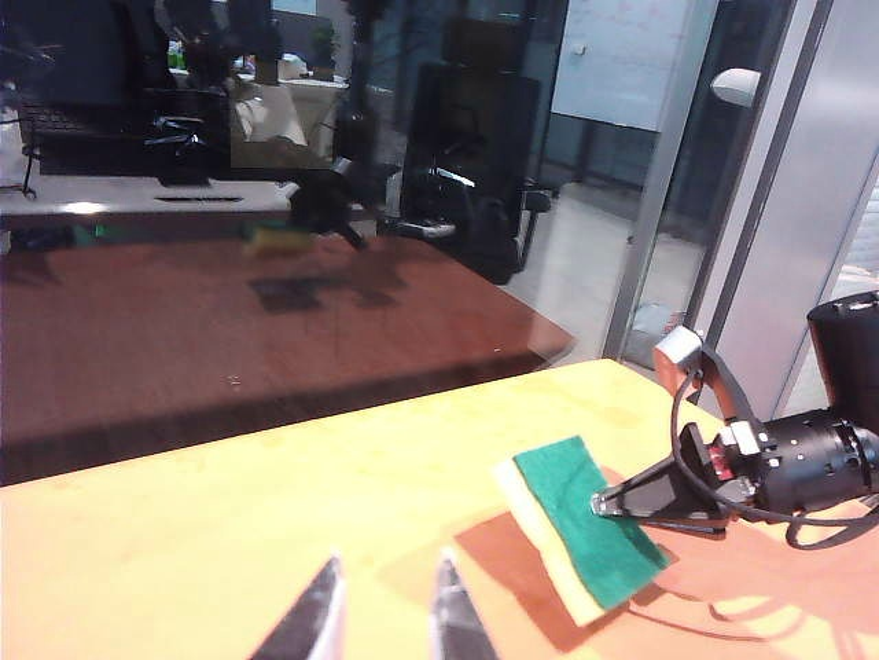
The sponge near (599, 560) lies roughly 32.1 centimetres from the fingertips.
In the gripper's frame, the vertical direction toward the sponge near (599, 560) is down.
